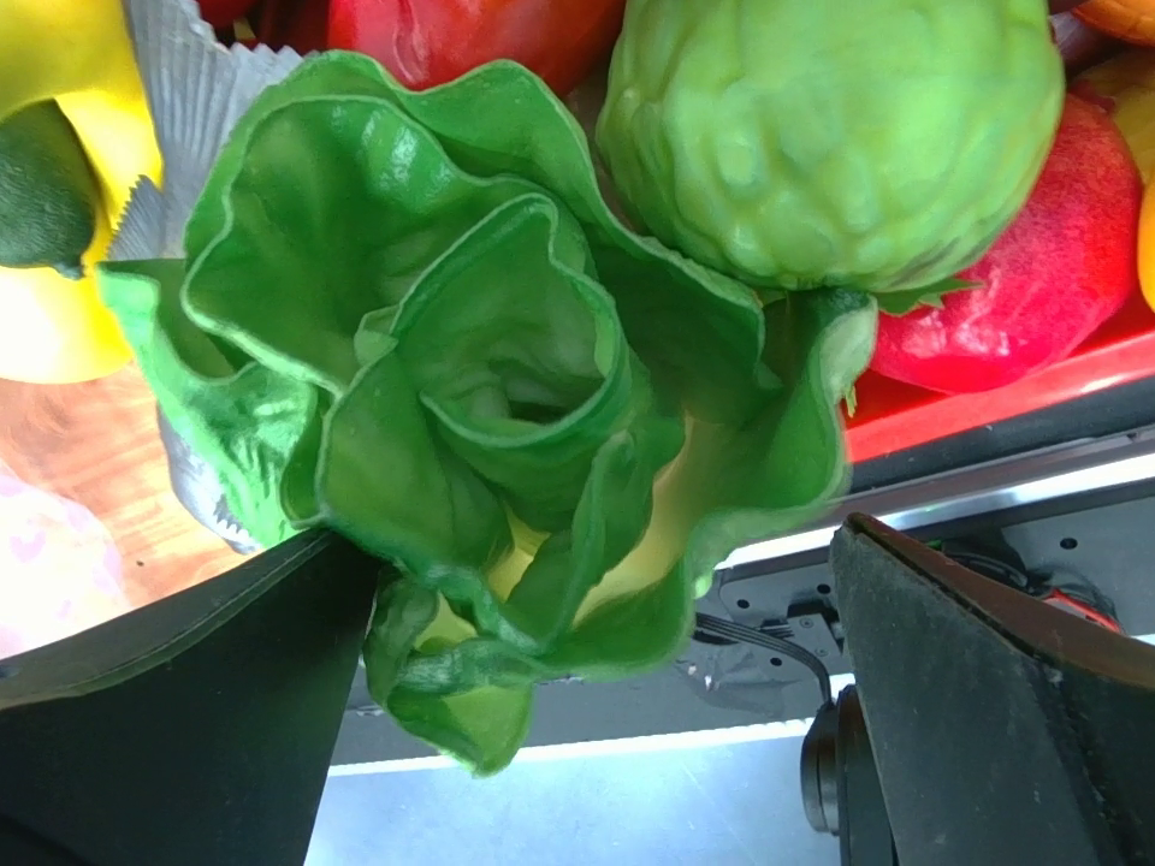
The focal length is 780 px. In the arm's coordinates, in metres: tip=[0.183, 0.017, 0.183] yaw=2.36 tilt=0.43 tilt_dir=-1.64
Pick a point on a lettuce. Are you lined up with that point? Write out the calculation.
Lettuce: pixel (477, 360)
Going straight down, the gripper lands at: (600, 519)
Error right in the picture ≈ -0.015 m
Error up in the picture ≈ 0.040 m
Picture right, in the arm's axes = (cos(yaw), sin(yaw)) = (cos(2.36), sin(2.36)) = (-0.710, 0.704)
Picture up, in the arm's axes = (-sin(yaw), cos(yaw)) = (-0.704, -0.710)
Move = error right × picture right + error up × picture up = -0.015 × (-0.710, 0.704) + 0.040 × (-0.704, -0.710) = (-0.018, -0.039) m
New position = tip + move = (0.183, 0.017) + (-0.018, -0.039) = (0.165, -0.022) m
Distance to move = √((-0.018)² + (-0.039)²) = 0.043 m
Lined up (within 0.02 m)? 0.043 ≥ 0.02, so no
